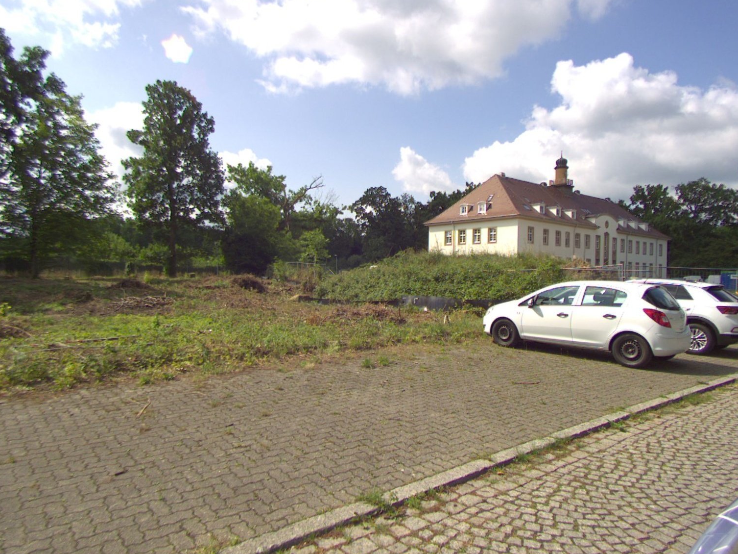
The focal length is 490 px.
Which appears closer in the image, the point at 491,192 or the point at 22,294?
the point at 22,294

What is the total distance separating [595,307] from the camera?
934 centimetres

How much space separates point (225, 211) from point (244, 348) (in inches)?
2065

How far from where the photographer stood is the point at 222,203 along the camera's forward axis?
191 ft

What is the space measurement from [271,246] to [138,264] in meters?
15.4

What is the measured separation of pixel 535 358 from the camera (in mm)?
9278

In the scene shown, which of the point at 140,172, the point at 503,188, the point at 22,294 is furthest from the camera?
the point at 503,188

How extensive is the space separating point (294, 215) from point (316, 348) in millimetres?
63984

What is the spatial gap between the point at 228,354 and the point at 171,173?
48.0 meters

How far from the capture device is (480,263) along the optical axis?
78.9ft

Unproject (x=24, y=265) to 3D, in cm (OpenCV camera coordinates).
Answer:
(-3224, -99, 4386)

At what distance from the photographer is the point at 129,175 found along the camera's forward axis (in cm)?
5599

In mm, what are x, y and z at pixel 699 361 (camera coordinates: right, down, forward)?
(6236, 1531, 9568)

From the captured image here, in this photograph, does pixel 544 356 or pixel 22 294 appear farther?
pixel 22 294

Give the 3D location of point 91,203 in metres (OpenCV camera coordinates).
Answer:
(-23.65, -5.98, 40.15)

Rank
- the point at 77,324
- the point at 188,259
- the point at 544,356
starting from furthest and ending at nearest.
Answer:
the point at 188,259 → the point at 77,324 → the point at 544,356

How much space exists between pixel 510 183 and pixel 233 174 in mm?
41209

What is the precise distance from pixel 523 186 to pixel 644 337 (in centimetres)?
7186

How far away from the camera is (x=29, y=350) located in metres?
7.08

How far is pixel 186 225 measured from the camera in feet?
189

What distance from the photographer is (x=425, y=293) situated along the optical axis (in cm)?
2337

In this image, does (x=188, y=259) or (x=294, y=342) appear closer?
(x=294, y=342)

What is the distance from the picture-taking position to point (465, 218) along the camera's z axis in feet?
234
